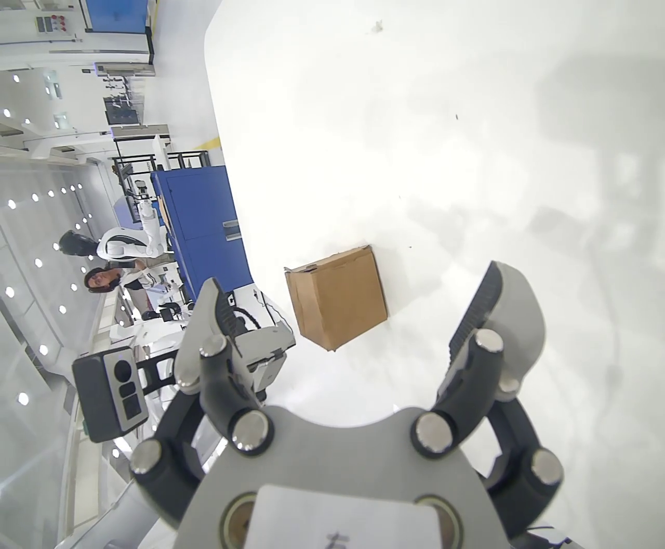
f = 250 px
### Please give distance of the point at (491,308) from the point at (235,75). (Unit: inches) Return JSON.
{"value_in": 21.9}

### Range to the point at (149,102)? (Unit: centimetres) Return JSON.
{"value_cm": 410.3}

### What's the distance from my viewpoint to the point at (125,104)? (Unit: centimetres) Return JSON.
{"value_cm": 391.0}

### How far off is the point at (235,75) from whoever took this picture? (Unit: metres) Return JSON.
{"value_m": 0.431}

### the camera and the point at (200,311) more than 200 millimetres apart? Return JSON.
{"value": false}

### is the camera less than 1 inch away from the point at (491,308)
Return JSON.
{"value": false}

